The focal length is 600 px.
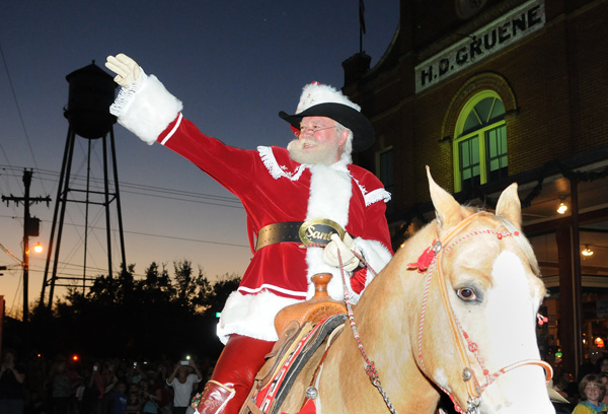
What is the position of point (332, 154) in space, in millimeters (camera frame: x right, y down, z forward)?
(182, -329, 3771)

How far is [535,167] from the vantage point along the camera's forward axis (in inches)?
509

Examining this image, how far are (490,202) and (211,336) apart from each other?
27958 millimetres

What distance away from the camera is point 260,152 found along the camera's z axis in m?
3.52

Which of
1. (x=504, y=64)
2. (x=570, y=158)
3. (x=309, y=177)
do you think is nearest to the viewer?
(x=309, y=177)

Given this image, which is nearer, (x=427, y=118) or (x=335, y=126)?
(x=335, y=126)

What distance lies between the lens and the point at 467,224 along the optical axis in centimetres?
199

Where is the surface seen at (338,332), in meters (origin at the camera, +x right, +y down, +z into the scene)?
(0.16, 0.58, 2.76)

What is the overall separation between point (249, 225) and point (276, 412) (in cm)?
134

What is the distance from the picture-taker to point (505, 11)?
1476cm

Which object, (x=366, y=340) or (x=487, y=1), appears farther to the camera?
(x=487, y=1)

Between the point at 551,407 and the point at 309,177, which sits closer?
the point at 551,407

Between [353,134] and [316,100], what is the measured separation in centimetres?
34

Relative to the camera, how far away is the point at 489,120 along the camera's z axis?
50.3 feet

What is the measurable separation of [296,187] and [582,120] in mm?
11365

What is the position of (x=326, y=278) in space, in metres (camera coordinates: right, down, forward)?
(0.12, 0.36, 3.03)

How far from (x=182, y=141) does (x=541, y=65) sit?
1267cm

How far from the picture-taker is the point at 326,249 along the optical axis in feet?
9.91

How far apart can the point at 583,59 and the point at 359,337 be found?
12722 mm

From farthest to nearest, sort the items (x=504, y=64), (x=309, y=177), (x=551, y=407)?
(x=504, y=64)
(x=309, y=177)
(x=551, y=407)

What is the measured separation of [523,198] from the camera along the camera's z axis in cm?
1266

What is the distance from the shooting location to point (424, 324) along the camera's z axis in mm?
1999

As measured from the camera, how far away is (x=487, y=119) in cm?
1547
